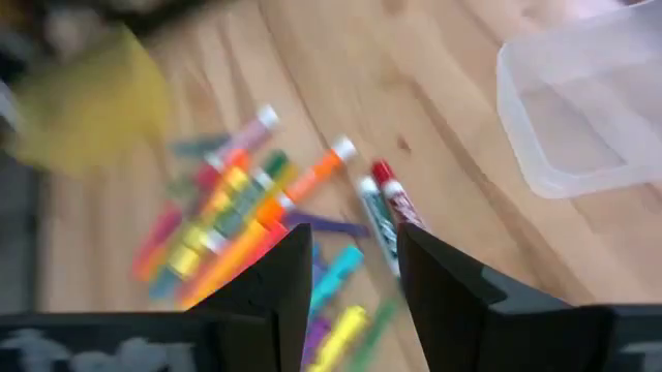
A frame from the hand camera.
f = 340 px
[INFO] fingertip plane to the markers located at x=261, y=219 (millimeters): 206
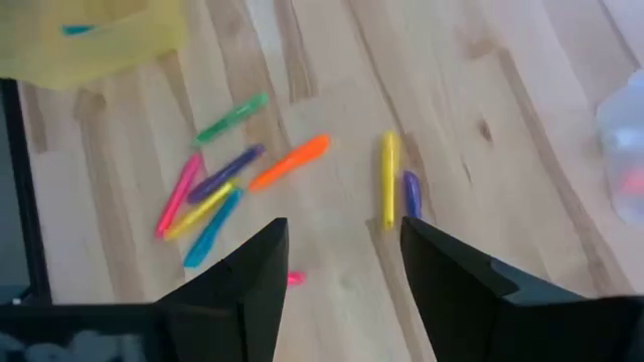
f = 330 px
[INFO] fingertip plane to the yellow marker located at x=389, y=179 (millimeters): 178
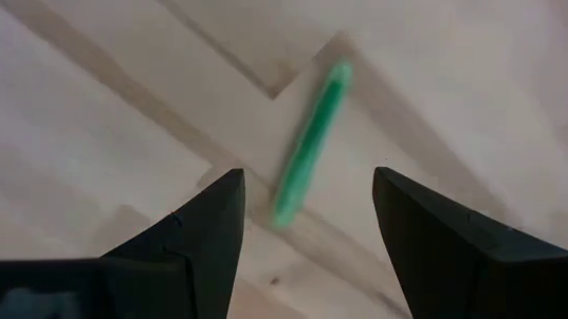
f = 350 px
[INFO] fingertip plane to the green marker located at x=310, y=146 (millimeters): 56
